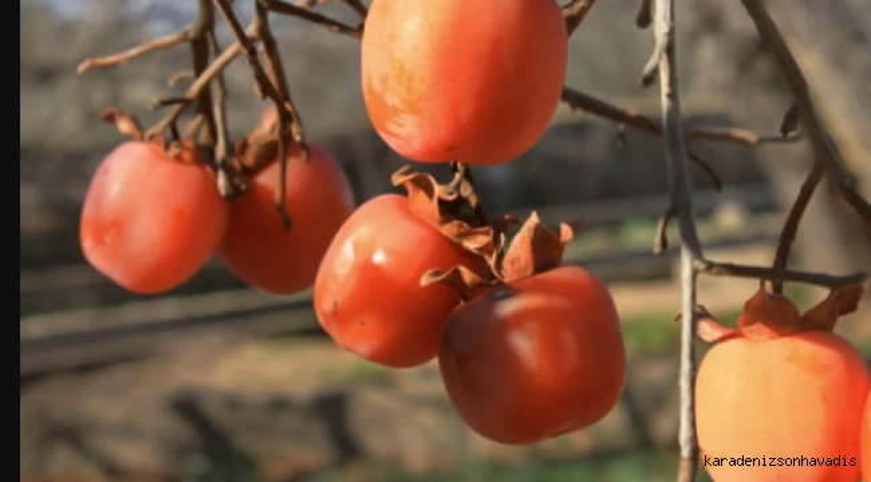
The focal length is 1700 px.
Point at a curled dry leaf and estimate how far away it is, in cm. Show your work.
Pixel: (446, 212)
Opposite edges: (395, 172), (495, 252)
Size in the image = sqrt((495 - 395)^2 + (252 - 172)^2) = 128 px
Real size ≈ 4.8 cm
Distance = focal length * real size / size in the image = 1700 * 4.8 / 128 = 63.8 cm
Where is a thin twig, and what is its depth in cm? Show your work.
Pixel: (223, 139)
Opposite edges: (207, 0), (231, 198)
Size in the image = sqrt((231 - 207)^2 + (198 - 0)^2) = 199 px
Real size ≈ 8.6 cm
Distance = focal length * real size / size in the image = 1700 * 8.6 / 199 = 73.5 cm
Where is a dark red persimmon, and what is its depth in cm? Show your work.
Pixel: (535, 356)
Opposite edges: (450, 399), (617, 316)
Size in the image = sqrt((617 - 450)^2 + (399 - 316)^2) = 186 px
Real size ≈ 6.5 cm
Distance = focal length * real size / size in the image = 1700 * 6.5 / 186 = 59.4 cm
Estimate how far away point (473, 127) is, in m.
0.568
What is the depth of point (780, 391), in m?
0.586
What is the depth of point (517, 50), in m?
0.565
